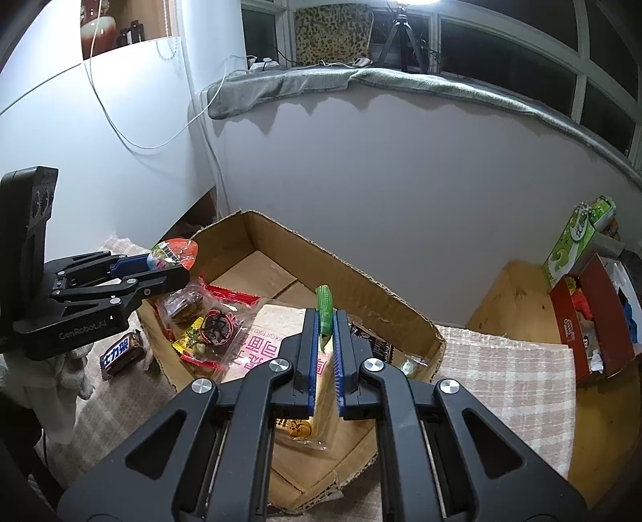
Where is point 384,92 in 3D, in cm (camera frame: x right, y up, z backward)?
(13.2, 33.8, -42.9)

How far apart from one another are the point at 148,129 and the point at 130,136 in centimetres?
5.8

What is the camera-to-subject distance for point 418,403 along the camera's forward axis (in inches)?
2.47

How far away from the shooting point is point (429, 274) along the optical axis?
72.7 cm

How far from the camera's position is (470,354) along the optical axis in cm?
19.9

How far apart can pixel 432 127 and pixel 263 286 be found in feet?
1.528

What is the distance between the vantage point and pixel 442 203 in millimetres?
559

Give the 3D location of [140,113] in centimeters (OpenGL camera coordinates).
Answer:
(-43.1, 33.2, -39.7)

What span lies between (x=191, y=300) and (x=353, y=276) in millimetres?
162

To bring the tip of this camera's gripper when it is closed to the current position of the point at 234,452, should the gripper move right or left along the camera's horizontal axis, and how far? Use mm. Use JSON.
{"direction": "left", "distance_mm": 21}

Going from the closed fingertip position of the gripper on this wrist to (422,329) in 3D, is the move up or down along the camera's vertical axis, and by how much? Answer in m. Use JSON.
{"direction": "down", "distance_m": 0.022}

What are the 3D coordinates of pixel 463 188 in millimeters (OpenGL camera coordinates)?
(340, 156, -513)

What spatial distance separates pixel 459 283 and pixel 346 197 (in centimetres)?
46.2

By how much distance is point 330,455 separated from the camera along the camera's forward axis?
14.7cm

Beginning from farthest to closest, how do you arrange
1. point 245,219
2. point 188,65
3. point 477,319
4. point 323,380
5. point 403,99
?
point 477,319
point 188,65
point 403,99
point 245,219
point 323,380

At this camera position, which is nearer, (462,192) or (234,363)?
(234,363)

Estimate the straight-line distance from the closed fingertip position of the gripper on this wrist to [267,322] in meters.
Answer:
0.086

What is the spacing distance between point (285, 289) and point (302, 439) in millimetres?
165

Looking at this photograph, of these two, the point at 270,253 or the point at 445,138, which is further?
the point at 445,138

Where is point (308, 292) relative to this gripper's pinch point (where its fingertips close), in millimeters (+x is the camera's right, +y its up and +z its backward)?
(-16, -5, -138)

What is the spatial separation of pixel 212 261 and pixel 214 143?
531 millimetres

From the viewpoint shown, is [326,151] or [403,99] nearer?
[403,99]

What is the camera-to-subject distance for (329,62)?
883 millimetres

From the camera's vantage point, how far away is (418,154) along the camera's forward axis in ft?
1.638

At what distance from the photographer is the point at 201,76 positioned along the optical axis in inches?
20.52

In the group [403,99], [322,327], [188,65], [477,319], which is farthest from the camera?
[477,319]

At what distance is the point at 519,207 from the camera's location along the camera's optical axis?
0.479 metres
